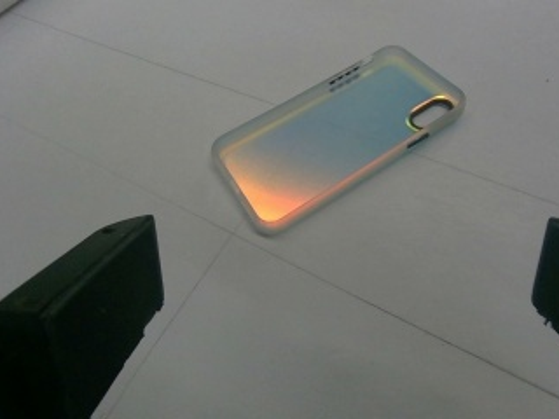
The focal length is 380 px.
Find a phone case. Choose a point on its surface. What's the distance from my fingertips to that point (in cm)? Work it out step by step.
Where the fingertips would meet: at (340, 231), depth ≈ 11.2 cm
Phone case: at (299, 154), depth ≈ 23.6 cm
Forward = object depth - fingertip depth = 23.6 - 11.2 = 12.4 cm
Right of the fingertips ≈ -1.5 cm
Down from the fingertips ≈ -4.0 cm
Distance = √(forward² + right² + down²) = √(12.4² + (-1.5)² + (-4.0)²) = 13.1 cm
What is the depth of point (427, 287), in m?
0.19
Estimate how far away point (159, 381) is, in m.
0.18
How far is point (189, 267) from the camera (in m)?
0.21
